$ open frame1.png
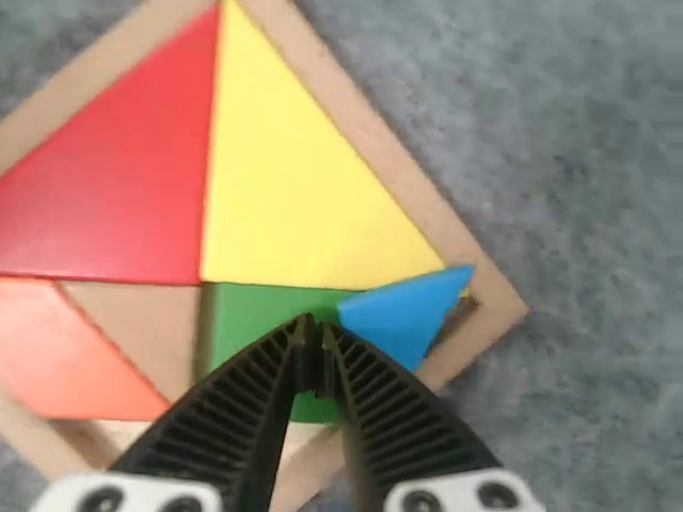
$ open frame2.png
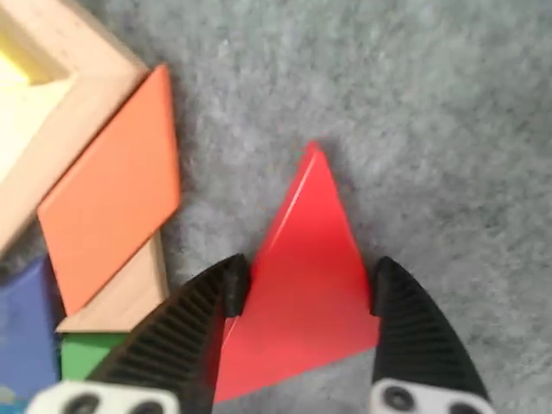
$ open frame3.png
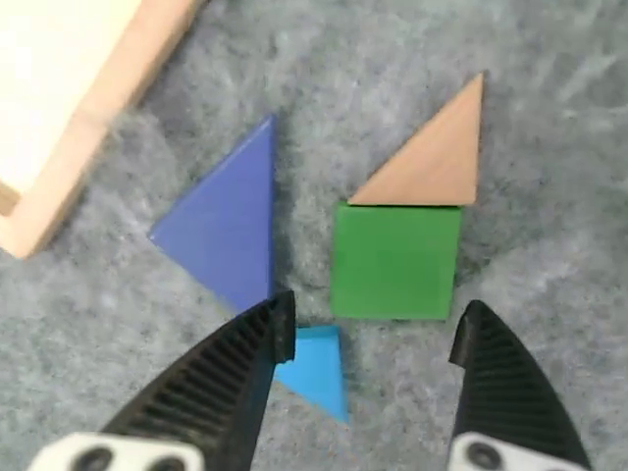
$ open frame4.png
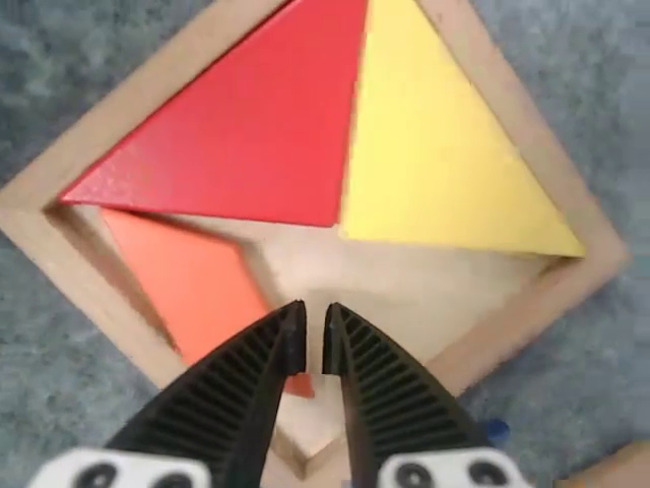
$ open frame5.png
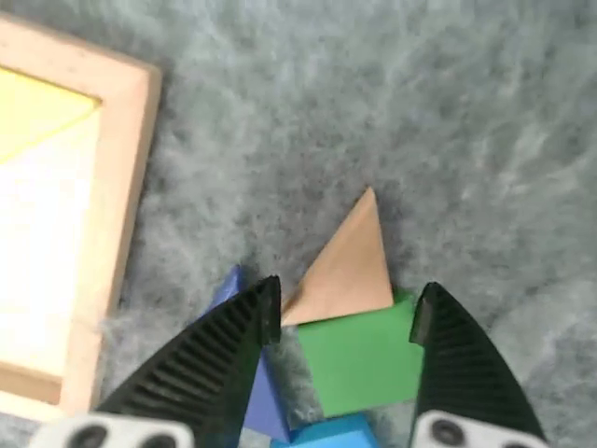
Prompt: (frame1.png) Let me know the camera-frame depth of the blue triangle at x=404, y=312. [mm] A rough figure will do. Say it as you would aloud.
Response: one hundred twenty-four millimetres

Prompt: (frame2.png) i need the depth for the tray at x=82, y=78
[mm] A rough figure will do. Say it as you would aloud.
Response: eighty-seven millimetres

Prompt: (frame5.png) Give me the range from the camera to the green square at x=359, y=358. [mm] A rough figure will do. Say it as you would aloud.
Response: one hundred twenty-nine millimetres

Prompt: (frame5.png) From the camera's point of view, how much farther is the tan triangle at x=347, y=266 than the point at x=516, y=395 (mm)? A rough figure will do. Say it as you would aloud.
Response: thirty-five millimetres

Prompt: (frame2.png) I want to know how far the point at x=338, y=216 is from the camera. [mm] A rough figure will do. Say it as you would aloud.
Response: one hundred two millimetres

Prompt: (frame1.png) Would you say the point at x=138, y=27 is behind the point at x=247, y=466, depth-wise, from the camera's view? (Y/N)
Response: Y

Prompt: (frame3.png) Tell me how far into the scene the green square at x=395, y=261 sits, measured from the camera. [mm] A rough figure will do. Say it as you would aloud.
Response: one hundred twenty-nine millimetres

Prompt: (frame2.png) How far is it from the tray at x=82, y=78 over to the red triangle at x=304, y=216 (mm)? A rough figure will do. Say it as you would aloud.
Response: sixty-one millimetres

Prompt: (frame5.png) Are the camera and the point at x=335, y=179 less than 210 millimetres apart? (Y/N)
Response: Y

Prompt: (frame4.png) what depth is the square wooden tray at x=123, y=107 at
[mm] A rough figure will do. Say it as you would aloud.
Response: one hundred thirteen millimetres

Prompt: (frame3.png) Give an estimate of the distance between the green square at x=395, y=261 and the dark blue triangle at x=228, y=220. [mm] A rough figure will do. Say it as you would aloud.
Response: forty-nine millimetres

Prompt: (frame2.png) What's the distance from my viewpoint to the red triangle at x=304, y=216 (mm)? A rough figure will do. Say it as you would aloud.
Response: one hundred one millimetres

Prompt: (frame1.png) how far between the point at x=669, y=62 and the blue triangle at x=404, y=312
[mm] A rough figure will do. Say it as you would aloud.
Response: one hundred five millimetres

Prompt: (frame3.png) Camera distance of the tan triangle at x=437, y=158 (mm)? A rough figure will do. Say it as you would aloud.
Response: one hundred twenty-one millimetres

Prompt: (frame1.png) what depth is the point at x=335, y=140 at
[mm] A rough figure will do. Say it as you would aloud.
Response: one hundred twenty-two millimetres

